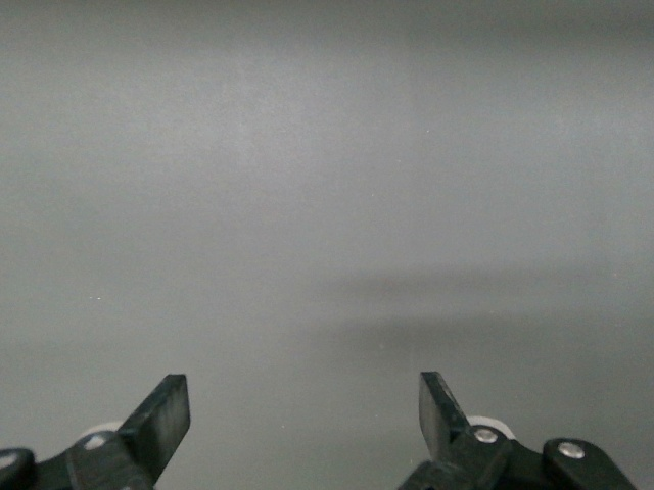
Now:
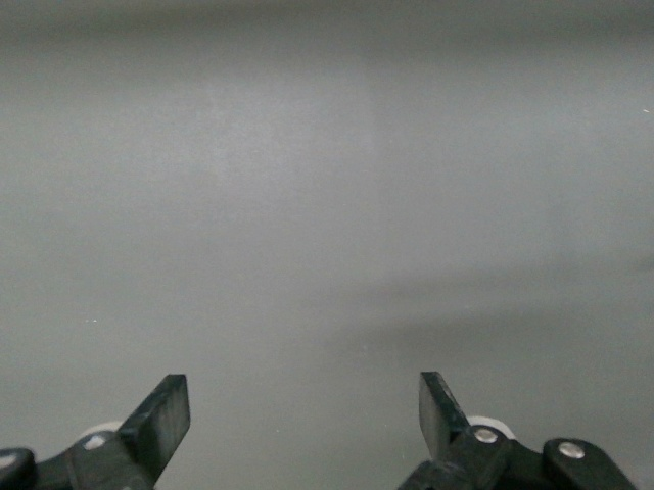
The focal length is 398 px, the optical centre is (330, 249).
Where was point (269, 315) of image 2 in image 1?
[283, 306]
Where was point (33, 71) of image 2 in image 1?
[48, 25]
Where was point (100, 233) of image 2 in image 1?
[110, 206]
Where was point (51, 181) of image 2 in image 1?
[61, 146]
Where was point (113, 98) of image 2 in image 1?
[134, 61]
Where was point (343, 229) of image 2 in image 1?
[369, 221]
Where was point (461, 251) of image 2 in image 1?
[491, 254]
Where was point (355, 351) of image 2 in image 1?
[370, 350]
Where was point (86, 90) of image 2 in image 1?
[105, 50]
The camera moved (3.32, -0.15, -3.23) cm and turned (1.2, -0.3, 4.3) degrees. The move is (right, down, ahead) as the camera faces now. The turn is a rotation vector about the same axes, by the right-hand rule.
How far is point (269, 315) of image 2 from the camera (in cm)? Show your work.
Same point in image 1: (283, 306)
Lens distortion: small
Corrected for the turn = (283, 306) rotated by (-1.2, 0.3, -4.3) degrees = (290, 318)
Parallax in x = 290 - 269 = 21 px
Pixels from centre = 290 - 330 = -40 px
Depth = (focal length * move right - pixels from centre * move ahead) / parallax = (398 * 3.32 - (-40) * (-3.23)) / 21 = (1321.36 - 129.2) / 21 = 1192.16 / 21 = 56.8 cm
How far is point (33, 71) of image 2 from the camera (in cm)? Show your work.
Same point in image 1: (48, 25)
Lens distortion: small
Corrected for the turn = (48, 25) rotated by (-1.2, 0.3, -4.3) degrees = (39, 58)
Parallax in y = 58 - 71 = -13 px
Pixels from centre = 58 - 249 = -191 px
Depth = (focal length * move down - pixels from centre * move ahead) / parallax = (398 * (-0.15) - (-191) * (-3.23)) / (-13) = (-59.7 - 616.93) / (-13) = -676.63 / (-13) = 52.0 cm
